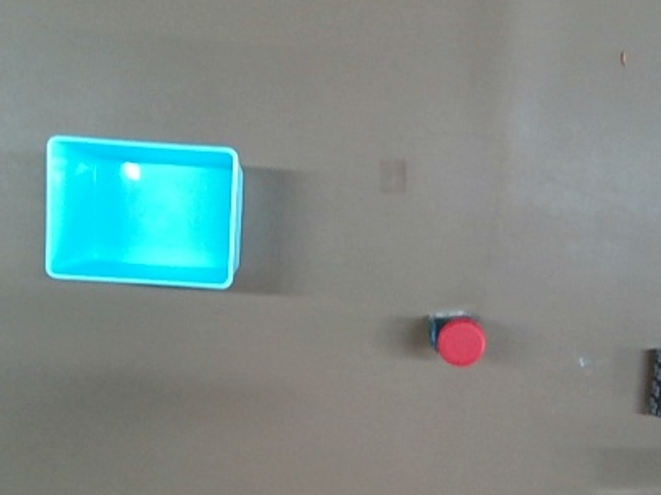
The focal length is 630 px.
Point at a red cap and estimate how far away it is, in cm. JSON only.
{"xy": [461, 342], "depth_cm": 50.5}
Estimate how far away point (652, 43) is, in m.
0.558
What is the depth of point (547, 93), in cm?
55.8
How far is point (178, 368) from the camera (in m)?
0.569
